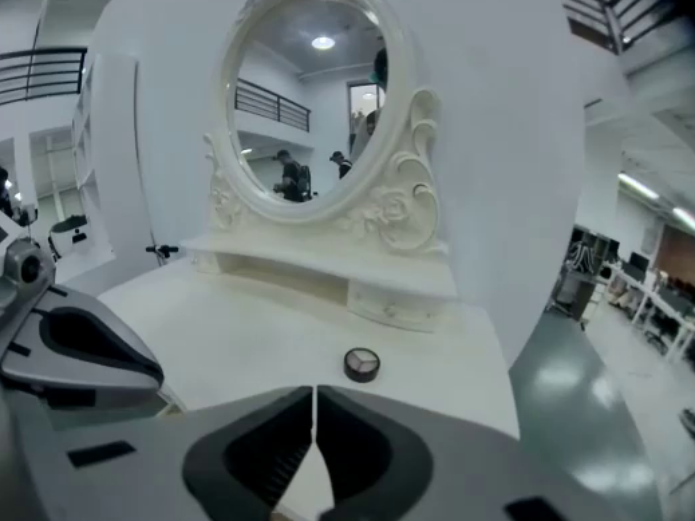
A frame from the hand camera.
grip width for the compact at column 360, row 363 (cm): 4.6
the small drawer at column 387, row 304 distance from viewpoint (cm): 32.8
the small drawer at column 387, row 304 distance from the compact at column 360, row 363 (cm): 12.0
